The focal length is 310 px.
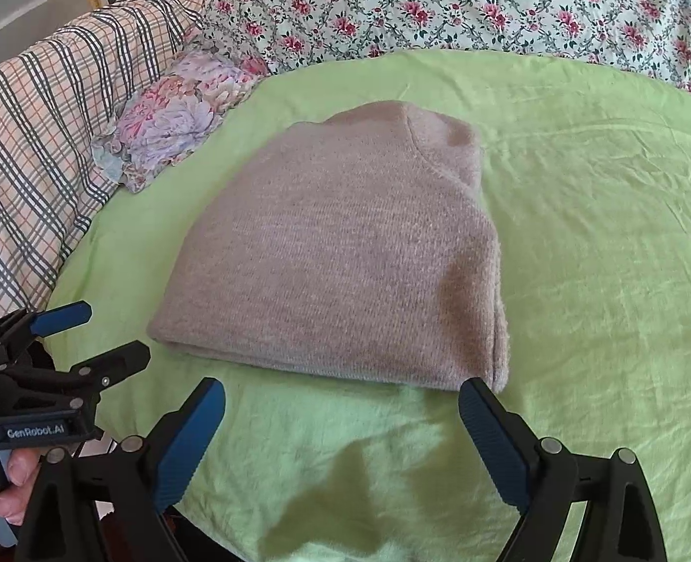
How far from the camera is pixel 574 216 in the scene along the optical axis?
0.614 feet

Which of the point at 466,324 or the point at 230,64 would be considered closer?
the point at 466,324

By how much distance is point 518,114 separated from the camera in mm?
328

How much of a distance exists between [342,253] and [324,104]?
1.312ft

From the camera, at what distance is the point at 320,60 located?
549 millimetres

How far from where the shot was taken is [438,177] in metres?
0.197

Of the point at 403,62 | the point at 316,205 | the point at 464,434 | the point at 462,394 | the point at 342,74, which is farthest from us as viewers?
the point at 342,74

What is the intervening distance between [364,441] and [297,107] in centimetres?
52.8

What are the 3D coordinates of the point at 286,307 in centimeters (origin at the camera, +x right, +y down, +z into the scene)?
(-3.1, 1.4, 16.0)

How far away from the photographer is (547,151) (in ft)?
0.871

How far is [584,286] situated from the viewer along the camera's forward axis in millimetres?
147

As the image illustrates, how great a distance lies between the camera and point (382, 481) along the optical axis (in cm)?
12.5

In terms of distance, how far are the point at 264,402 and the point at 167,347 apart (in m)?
0.104

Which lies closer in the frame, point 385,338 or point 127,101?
point 385,338

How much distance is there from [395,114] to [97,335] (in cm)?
39.2

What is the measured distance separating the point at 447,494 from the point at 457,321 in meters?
0.082

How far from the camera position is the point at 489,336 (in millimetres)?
125

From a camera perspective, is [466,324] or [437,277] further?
[437,277]

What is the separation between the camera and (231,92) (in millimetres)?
594

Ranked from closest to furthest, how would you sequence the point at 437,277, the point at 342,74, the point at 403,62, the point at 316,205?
the point at 437,277 < the point at 316,205 < the point at 403,62 < the point at 342,74

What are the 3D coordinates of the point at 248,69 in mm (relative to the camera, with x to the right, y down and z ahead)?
(-240, -535, 614)

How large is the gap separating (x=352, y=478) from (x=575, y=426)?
111 millimetres

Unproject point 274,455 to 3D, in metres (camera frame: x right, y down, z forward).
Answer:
(-0.040, 0.098, 0.151)
